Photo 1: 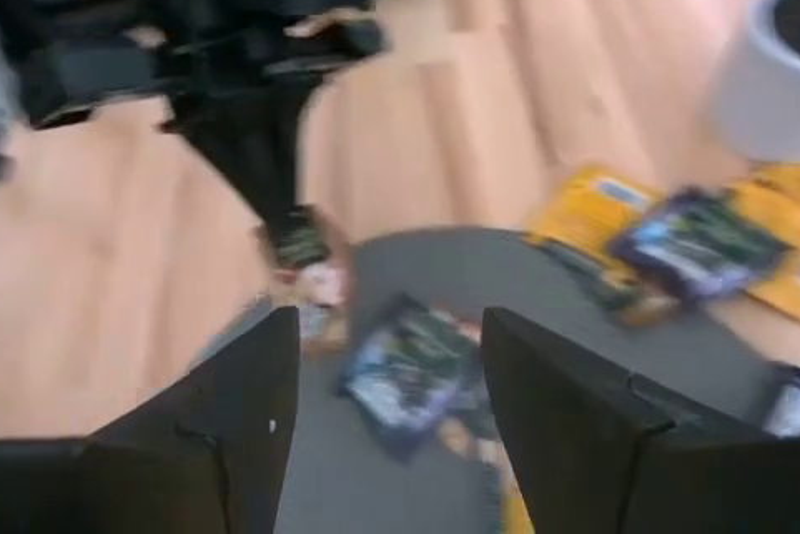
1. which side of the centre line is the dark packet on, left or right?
Right.
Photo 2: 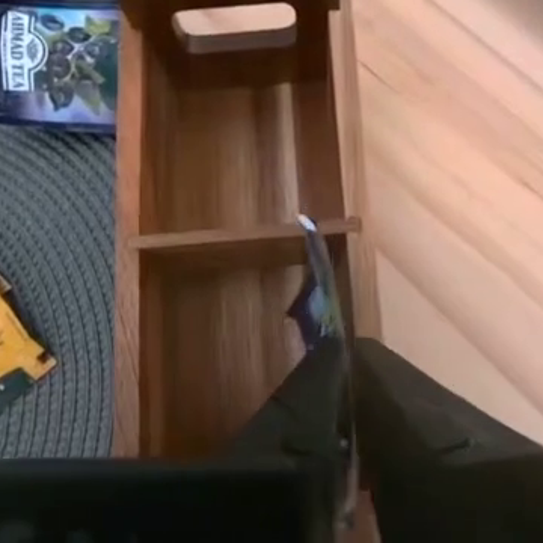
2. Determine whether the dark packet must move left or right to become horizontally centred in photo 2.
Right.
